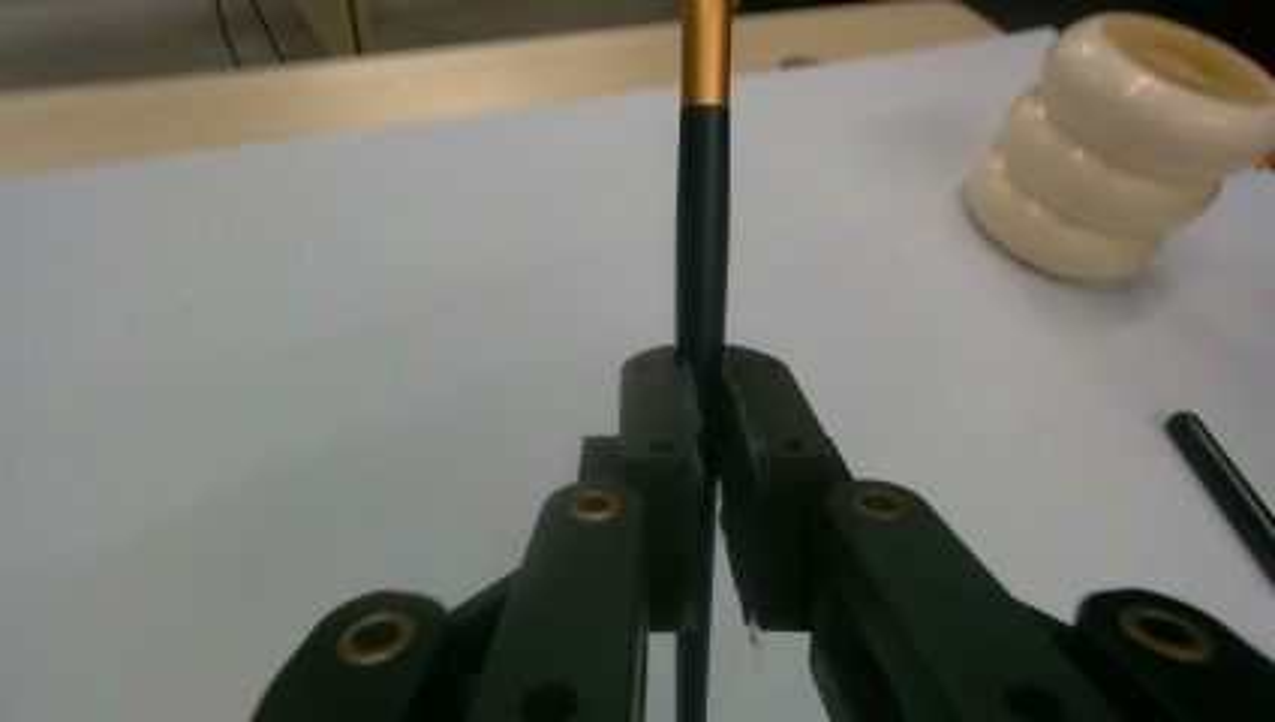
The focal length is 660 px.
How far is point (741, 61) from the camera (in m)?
0.459
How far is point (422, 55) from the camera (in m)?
0.399
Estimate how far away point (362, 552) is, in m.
0.195
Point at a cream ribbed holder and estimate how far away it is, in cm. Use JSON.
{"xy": [1144, 118], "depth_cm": 27.3}
